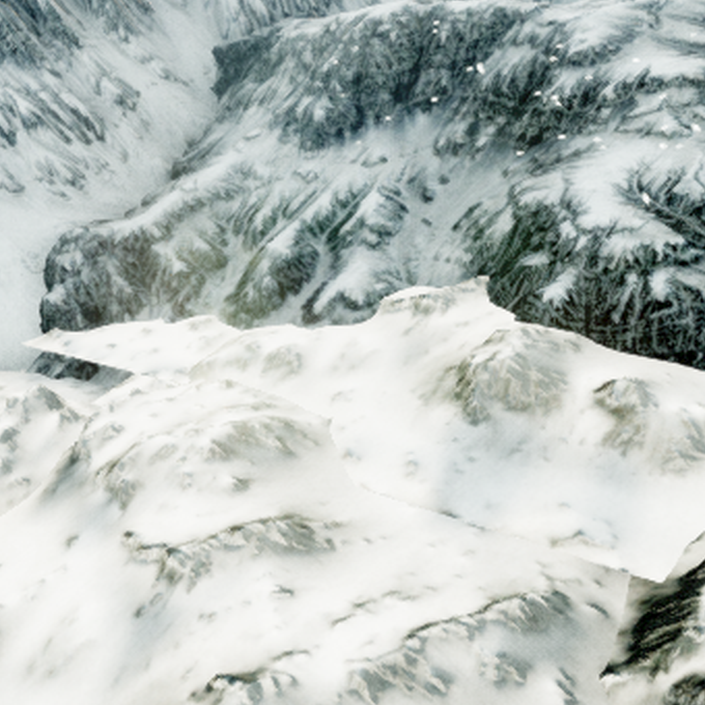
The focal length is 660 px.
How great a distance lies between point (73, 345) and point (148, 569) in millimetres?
6594

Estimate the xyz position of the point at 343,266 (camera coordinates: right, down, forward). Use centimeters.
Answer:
(-19, -135, 1076)

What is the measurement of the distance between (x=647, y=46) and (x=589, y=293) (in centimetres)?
479

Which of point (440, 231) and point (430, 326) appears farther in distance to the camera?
point (440, 231)

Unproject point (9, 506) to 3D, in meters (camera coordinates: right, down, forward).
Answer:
(-4.44, 2.00, 8.14)

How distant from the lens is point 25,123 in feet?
47.6

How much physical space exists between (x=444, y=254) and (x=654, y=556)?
18.4ft

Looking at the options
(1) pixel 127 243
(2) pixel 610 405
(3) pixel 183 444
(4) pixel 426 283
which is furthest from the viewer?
(1) pixel 127 243

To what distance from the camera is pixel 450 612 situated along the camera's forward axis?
17.3 ft

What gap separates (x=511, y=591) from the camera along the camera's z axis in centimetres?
550

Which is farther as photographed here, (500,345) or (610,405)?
(500,345)

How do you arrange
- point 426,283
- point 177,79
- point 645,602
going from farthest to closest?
point 177,79 → point 426,283 → point 645,602

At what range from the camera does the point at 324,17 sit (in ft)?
61.2

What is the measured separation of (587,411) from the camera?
7086 mm

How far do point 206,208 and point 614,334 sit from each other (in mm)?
8165

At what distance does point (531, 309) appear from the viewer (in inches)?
329

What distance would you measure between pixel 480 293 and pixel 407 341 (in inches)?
47.8

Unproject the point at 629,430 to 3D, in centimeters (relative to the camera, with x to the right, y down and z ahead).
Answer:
(271, 79, 676)

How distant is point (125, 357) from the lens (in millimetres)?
10797

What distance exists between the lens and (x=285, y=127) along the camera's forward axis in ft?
45.1

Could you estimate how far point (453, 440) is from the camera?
7393 mm

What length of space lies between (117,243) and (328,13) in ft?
33.5

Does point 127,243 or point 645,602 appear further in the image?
point 127,243
